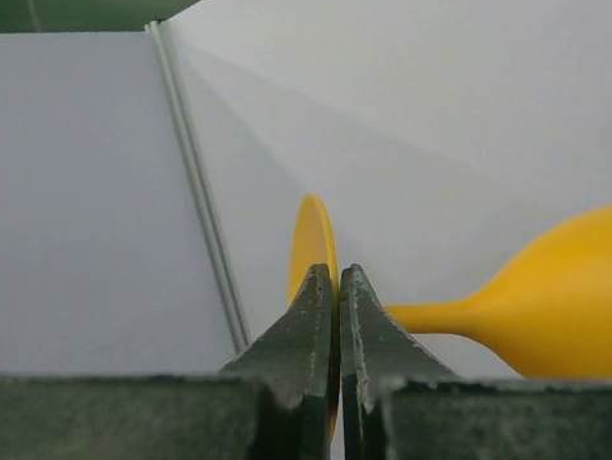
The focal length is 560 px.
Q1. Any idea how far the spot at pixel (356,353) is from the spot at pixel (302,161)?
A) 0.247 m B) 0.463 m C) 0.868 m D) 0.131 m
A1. C

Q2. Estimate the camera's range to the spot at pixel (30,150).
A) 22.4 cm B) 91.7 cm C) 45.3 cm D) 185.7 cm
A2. B

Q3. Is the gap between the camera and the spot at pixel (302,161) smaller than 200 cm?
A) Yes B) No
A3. A

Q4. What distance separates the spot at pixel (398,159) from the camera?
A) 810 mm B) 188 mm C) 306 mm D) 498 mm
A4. A

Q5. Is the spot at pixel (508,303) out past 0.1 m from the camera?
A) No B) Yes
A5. B

